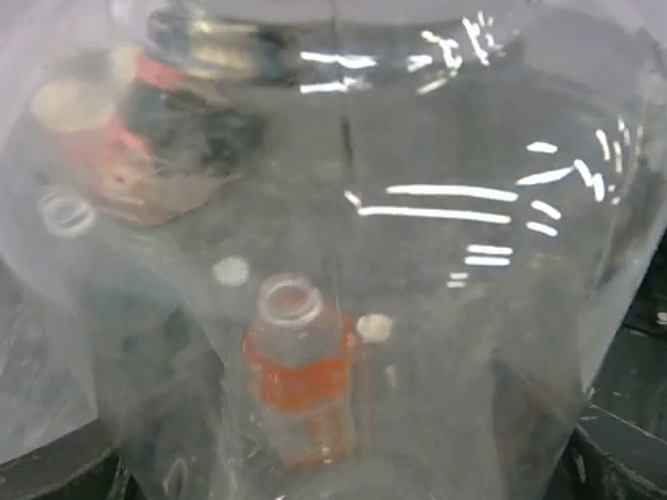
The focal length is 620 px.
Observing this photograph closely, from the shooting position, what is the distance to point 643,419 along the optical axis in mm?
474

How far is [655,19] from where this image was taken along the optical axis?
725 mm

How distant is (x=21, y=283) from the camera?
57.8 cm

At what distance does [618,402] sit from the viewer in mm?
483

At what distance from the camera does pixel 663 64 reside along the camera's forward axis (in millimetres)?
703

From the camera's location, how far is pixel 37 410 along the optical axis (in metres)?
0.50

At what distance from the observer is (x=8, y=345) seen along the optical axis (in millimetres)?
540

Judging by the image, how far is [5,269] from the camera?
1.931 ft

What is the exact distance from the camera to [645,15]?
72.5cm
